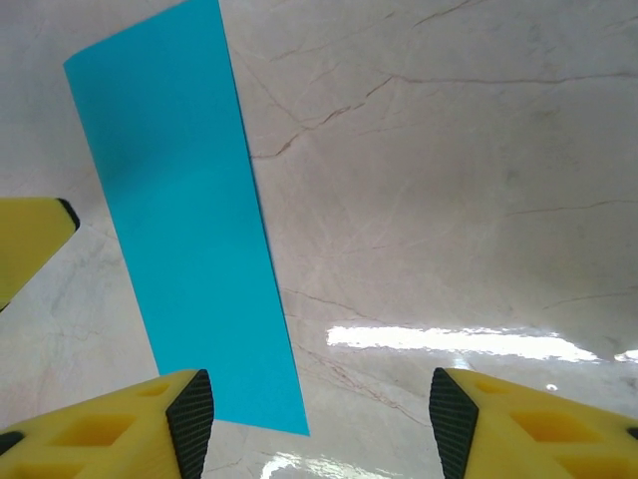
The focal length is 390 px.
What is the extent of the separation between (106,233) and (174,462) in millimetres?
185

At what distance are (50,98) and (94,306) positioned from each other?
12.8cm

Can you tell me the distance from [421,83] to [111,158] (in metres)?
0.165

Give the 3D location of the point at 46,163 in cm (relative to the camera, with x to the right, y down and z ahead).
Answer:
(-16.7, -4.9, 24.2)

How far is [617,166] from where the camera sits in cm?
9.7

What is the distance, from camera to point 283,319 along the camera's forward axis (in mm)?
168

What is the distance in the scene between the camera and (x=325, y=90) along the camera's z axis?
0.439 feet

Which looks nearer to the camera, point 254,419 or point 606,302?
point 606,302

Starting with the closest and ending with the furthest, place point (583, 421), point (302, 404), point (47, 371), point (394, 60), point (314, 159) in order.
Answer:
point (583, 421)
point (394, 60)
point (314, 159)
point (302, 404)
point (47, 371)

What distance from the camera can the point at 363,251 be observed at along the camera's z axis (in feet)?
0.461

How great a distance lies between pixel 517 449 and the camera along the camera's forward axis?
0.186 ft

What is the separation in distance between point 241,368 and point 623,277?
15.5 cm

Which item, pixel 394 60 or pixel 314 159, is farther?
pixel 314 159

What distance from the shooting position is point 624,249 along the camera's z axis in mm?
101

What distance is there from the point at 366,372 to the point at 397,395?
0.046 ft

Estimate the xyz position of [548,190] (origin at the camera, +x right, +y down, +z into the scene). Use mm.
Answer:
(64, -14, 106)

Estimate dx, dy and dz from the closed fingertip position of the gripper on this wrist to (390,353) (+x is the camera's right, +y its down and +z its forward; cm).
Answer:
(2.7, 0.7, 5.2)

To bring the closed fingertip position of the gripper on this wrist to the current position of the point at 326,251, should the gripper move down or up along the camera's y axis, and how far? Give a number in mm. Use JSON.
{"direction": "up", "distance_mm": 31}

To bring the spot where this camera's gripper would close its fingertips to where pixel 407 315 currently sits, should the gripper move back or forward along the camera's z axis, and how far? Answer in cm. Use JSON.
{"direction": "forward", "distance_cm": 4.5}

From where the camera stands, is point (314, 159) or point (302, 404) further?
point (302, 404)

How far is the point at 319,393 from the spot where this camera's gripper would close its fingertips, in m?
0.081

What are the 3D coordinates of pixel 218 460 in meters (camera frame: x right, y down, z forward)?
(-0.054, 0.124, 0.219)

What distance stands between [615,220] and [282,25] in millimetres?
119

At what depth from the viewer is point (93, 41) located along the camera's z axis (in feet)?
0.629

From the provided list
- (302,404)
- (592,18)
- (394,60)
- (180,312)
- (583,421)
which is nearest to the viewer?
(583,421)

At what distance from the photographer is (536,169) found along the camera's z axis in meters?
0.107

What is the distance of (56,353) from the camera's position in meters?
0.300
